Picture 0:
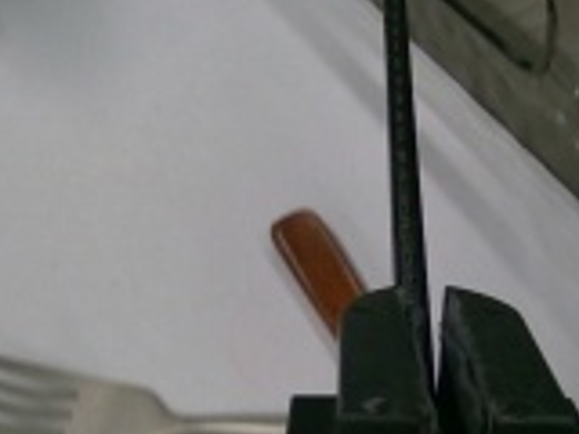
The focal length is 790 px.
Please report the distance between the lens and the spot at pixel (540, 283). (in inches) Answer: 8.5
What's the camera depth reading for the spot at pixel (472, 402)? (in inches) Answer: 3.1
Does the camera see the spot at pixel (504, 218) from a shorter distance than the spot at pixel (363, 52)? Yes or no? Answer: Yes
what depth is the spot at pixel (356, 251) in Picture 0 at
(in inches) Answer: 9.2
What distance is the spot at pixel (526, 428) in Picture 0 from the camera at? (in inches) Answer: 2.8
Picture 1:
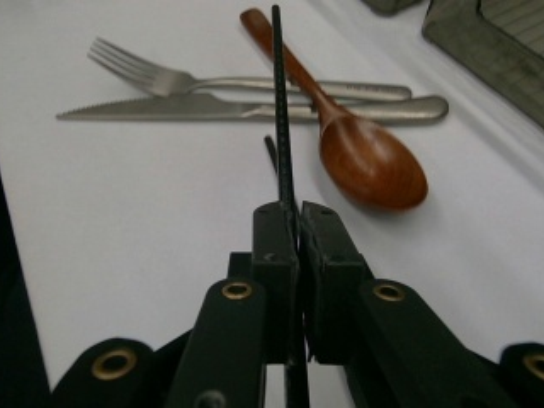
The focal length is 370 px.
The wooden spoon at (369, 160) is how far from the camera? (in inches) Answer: 6.8
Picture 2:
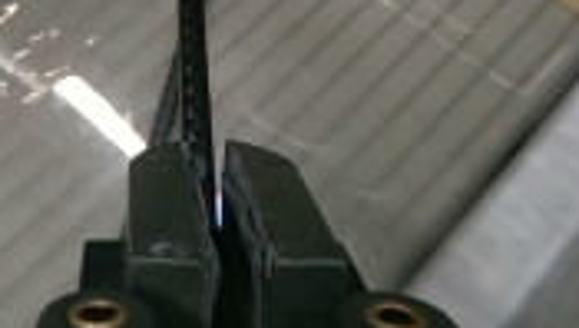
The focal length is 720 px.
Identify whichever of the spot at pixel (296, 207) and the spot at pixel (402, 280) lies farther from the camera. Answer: spot at pixel (402, 280)
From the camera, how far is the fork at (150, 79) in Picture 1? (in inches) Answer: 9.1
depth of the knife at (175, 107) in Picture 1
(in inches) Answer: 8.5
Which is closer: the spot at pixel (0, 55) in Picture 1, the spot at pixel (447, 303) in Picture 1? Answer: spot at pixel (447, 303) in Picture 1
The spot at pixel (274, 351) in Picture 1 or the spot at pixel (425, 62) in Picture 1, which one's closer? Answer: spot at pixel (274, 351) in Picture 1
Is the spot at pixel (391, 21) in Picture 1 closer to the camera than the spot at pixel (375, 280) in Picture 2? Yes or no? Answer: No
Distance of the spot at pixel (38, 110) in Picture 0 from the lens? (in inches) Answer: 11.7
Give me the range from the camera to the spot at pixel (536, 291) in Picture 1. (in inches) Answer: 6.5
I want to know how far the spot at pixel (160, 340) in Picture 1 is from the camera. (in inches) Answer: 6.1
